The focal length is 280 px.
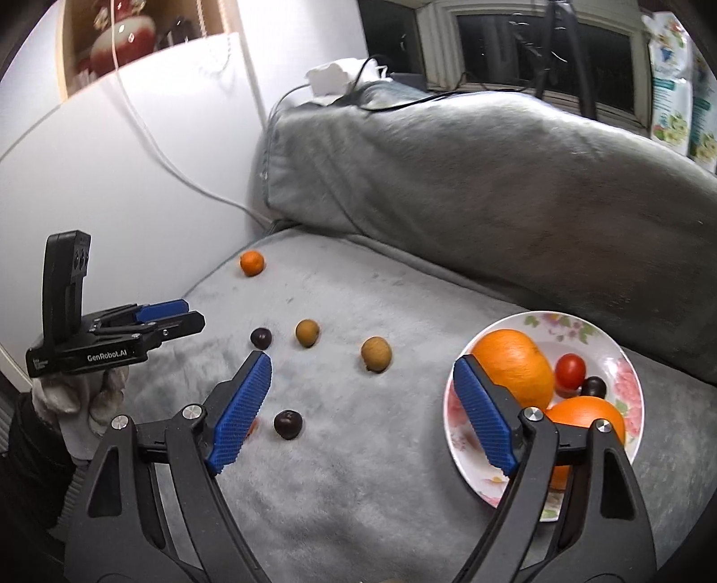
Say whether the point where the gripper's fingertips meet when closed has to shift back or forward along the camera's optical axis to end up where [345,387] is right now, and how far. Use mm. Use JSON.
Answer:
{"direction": "forward", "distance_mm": 103}

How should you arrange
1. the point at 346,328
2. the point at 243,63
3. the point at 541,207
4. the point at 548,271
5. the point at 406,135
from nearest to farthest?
the point at 541,207 → the point at 548,271 → the point at 406,135 → the point at 346,328 → the point at 243,63

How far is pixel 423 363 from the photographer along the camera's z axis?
0.236 m

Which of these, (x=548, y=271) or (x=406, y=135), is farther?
(x=406, y=135)

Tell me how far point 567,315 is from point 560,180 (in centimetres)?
12.0

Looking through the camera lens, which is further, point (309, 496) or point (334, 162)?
point (334, 162)

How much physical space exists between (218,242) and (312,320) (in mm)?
265

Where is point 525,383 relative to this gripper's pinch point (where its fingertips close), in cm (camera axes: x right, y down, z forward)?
(9.4, 2.1, 0.1)

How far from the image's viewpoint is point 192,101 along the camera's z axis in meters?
0.296

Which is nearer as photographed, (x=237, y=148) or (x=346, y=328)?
(x=346, y=328)

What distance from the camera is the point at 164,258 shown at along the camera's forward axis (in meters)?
0.353

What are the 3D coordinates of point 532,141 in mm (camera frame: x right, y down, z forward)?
(138, -112, 167)

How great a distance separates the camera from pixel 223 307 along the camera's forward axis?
345mm

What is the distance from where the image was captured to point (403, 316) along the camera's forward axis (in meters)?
0.283

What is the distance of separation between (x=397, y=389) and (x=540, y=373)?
123mm

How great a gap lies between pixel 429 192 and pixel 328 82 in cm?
22.6

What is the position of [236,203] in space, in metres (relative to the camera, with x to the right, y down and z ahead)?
(-0.213, -0.137, 0.429)

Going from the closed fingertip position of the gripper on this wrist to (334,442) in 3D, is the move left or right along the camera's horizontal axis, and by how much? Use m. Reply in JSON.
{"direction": "left", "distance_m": 0.021}

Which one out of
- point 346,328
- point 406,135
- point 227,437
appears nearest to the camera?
point 227,437

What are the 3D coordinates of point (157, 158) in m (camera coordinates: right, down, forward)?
(-0.298, -0.183, 0.294)

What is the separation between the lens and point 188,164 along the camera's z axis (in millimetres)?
337

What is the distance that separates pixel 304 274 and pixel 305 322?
0.108 m

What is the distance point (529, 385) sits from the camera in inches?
5.09

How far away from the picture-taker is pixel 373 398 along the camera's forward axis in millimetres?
219

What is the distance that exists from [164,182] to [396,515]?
0.481m

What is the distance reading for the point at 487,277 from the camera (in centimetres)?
28.8

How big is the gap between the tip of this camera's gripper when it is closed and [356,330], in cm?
15.2
